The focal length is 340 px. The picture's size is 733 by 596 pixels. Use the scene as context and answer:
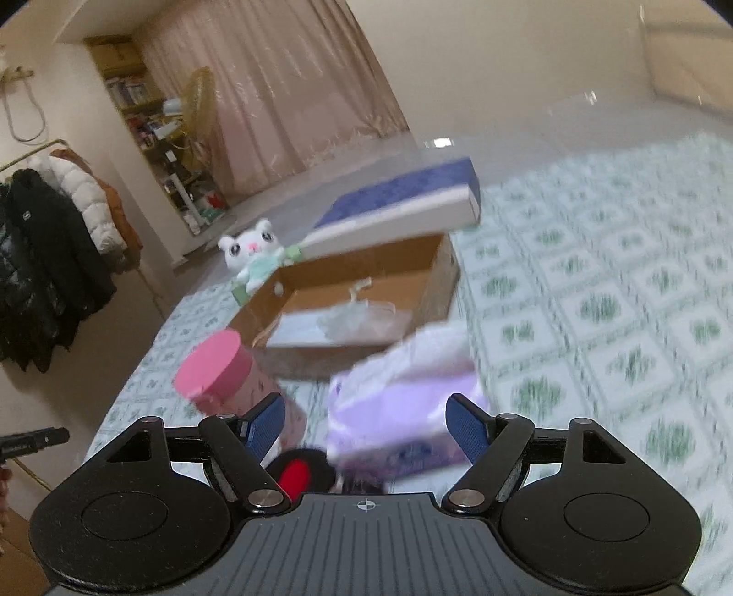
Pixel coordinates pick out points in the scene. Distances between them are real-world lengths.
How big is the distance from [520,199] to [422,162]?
1.738 ft

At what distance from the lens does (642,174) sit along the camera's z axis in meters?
0.448

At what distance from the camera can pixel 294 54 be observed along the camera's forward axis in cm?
162.1

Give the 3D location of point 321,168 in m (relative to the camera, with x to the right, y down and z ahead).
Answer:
(-0.259, -0.874, 1.867)

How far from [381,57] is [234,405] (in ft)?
4.428

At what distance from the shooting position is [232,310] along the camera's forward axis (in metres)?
0.738

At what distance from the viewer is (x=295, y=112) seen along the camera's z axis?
1.866 meters

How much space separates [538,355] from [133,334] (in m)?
1.786

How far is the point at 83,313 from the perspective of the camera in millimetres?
894

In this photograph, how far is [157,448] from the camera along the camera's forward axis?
0.066m

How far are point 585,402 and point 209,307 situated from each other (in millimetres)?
834

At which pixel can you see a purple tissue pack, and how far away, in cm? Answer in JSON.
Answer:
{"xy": [403, 404], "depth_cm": 26.0}

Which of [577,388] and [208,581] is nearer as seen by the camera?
[208,581]

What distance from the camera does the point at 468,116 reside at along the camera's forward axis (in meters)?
1.171

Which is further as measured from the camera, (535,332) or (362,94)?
(362,94)

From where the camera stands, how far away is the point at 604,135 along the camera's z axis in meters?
0.642

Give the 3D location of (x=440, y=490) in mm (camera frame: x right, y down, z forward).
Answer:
(61, 144, 253)

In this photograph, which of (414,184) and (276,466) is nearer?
(276,466)

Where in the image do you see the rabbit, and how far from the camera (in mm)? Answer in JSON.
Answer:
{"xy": [252, 251], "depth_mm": 668}
